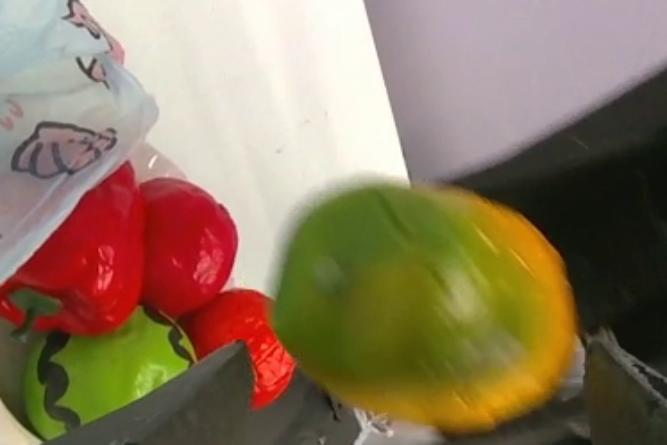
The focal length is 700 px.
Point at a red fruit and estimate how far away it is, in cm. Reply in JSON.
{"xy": [192, 233], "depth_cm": 37.1}
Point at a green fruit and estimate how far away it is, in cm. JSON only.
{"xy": [81, 379], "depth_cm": 31.4}
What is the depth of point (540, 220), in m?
0.220
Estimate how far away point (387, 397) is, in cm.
13.3
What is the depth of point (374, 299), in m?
0.129
